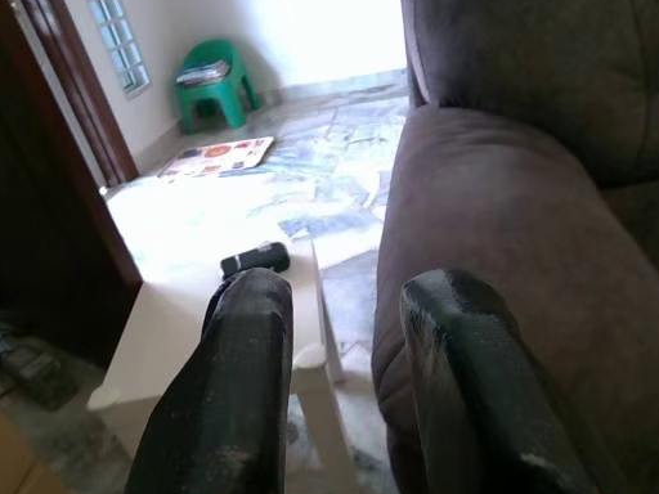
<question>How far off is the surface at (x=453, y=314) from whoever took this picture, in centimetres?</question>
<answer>8.0</answer>
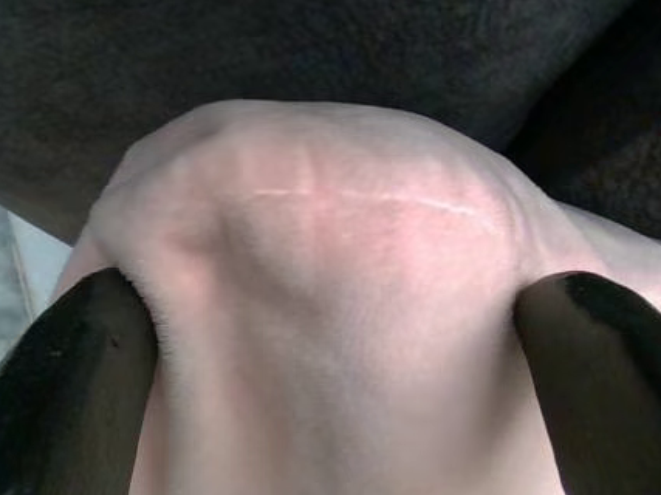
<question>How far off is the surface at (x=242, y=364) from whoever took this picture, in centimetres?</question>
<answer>9.4</answer>
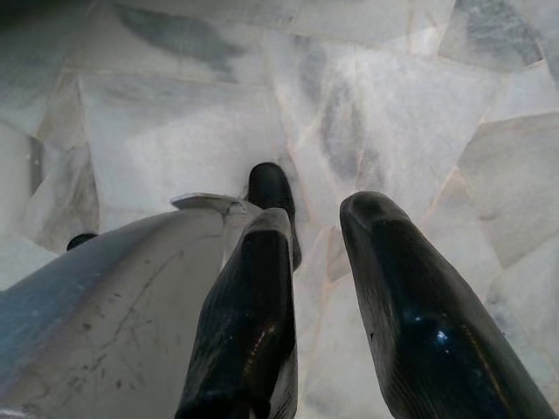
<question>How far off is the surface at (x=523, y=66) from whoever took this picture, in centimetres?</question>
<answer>62.2</answer>
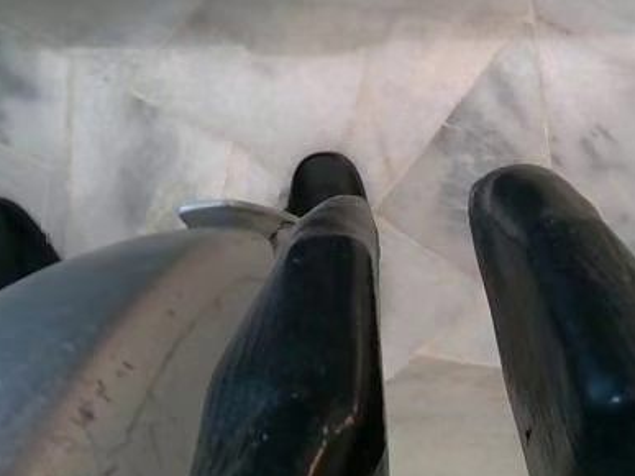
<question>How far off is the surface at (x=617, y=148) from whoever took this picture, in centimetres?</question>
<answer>62.0</answer>
